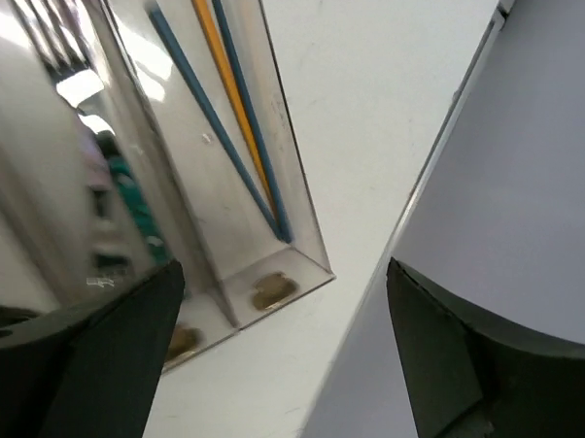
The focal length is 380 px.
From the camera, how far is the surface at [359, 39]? Roughly 31.1 cm
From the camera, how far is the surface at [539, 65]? Roughly 37.5 cm
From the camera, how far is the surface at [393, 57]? Roughly 33.1 cm
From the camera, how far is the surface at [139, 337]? Roughly 10.9 cm
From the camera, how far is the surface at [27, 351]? Roughly 6.5 cm
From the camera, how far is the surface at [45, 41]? Roughly 21.7 cm
